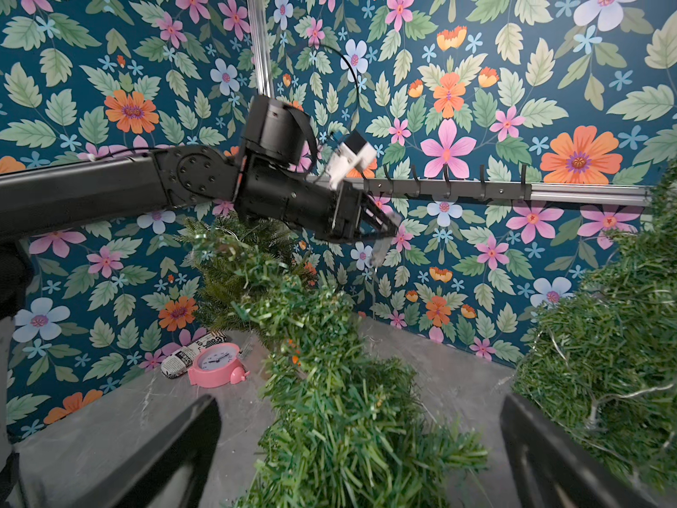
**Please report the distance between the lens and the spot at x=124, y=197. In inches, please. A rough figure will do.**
around 11 inches

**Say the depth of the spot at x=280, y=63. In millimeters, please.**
around 876 millimeters

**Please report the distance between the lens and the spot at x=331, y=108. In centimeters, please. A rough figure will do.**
around 80 centimeters

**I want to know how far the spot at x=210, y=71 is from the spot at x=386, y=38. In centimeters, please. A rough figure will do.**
around 49 centimeters

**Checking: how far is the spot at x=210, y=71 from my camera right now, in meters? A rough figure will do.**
around 0.80 meters

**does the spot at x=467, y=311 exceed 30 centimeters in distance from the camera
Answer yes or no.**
yes

